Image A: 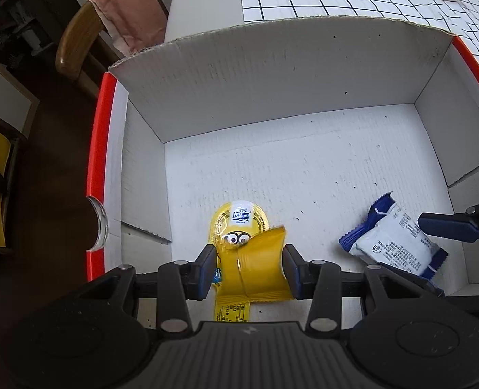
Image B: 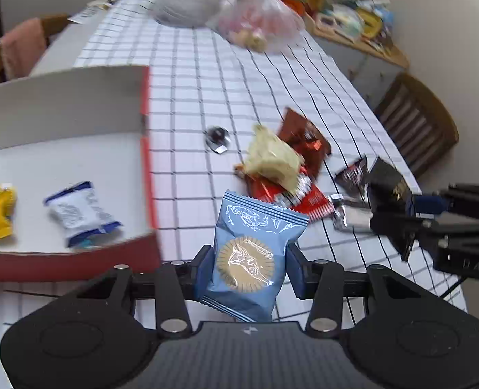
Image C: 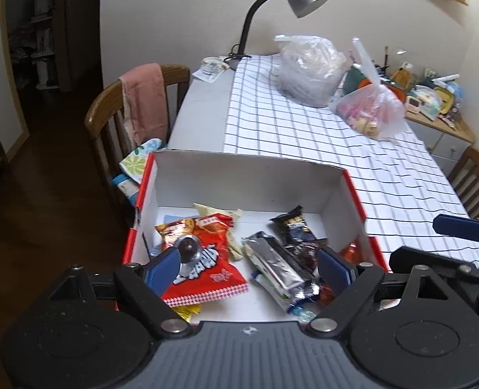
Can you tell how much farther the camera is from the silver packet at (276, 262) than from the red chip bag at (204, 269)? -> 1.9 inches
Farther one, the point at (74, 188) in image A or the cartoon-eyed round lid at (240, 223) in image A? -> The point at (74, 188) in image A
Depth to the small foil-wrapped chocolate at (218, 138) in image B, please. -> 14.0 inches
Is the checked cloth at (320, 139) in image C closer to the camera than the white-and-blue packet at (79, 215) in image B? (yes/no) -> No
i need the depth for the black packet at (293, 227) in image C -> 14.1 inches
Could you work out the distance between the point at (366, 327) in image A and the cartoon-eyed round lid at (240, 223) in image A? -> 5.7 inches
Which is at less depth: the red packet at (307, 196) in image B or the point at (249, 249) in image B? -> The point at (249, 249) in image B
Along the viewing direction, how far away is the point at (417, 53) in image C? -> 34.8 inches
